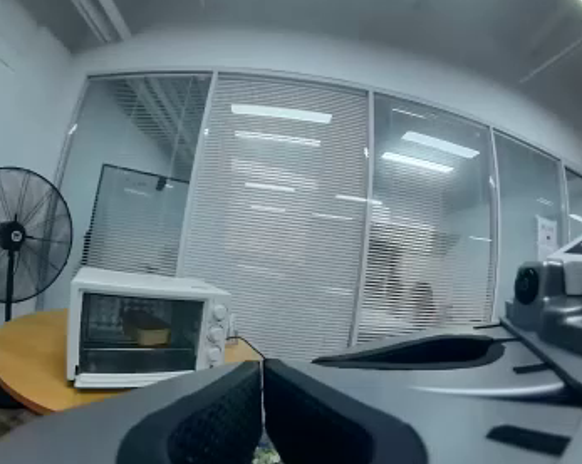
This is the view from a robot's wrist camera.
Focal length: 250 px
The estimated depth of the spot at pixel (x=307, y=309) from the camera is 146 centimetres.
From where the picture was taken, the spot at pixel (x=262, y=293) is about 144 centimetres away.
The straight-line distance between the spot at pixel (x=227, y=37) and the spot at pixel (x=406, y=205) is 178 centimetres.
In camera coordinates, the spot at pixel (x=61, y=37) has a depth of 126 centimetres.
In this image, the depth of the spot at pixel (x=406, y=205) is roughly 159 centimetres.
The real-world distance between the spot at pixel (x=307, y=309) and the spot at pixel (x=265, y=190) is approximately 75 centimetres.
